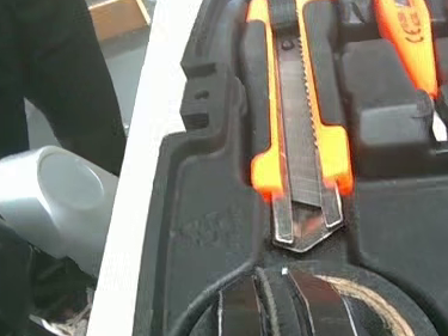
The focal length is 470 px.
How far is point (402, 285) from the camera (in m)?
0.095
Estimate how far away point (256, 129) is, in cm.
14.1
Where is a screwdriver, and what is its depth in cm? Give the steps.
Position in the image: (403, 14)
Edge pixels: (380, 31), (430, 21)
Size in pixels = √((430 − 380)² + (31 − 21)²) = 51 px
Physical size ≈ 1.7 cm
Depth = focal length × physical size / size in pixels = 470 × 1.7 / 51 = 15.7 cm
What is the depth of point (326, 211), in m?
0.117
